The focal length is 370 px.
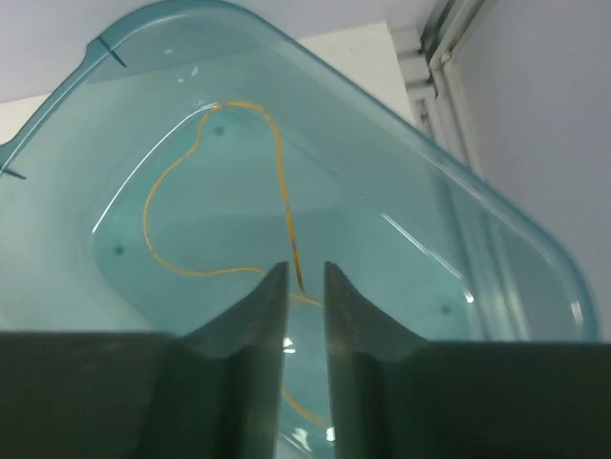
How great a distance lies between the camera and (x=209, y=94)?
30.2cm

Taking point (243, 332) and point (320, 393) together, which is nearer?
point (243, 332)

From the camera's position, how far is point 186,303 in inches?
11.67

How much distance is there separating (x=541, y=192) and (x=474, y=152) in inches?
3.52

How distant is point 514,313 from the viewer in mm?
262

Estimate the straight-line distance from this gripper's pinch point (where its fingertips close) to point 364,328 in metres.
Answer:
0.065

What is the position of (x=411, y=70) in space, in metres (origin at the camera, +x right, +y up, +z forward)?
(0.098, 0.155, 0.356)

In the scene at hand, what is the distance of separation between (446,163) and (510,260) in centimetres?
7.9

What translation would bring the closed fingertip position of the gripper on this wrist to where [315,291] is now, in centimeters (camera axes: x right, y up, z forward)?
(0.6, -3.0, 15.1)

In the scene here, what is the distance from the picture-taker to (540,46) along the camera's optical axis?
0.249m

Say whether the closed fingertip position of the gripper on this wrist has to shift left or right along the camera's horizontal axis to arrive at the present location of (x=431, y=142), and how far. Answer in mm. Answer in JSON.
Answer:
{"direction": "right", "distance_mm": 78}

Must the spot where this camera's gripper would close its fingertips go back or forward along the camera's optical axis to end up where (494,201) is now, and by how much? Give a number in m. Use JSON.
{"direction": "forward", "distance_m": 0.077}

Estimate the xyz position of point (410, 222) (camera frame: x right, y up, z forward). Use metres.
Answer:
(0.081, 0.008, 0.303)

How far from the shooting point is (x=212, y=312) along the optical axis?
29.6 centimetres

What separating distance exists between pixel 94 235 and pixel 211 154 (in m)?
0.115

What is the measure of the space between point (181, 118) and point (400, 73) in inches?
7.78

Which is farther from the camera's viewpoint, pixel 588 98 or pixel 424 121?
pixel 424 121

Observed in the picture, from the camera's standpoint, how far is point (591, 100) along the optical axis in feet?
0.727

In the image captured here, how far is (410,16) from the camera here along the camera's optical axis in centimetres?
33.5

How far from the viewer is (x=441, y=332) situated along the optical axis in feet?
0.978

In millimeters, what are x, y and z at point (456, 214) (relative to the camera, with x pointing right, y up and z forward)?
(105, 13, 265)

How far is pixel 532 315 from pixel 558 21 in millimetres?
187

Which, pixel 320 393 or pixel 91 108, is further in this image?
pixel 320 393

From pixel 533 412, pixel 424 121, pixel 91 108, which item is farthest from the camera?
pixel 424 121

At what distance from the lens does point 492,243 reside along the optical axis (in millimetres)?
253

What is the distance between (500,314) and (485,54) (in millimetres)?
211

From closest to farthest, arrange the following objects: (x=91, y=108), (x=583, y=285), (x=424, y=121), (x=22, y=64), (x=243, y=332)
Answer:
(x=243, y=332)
(x=583, y=285)
(x=91, y=108)
(x=22, y=64)
(x=424, y=121)
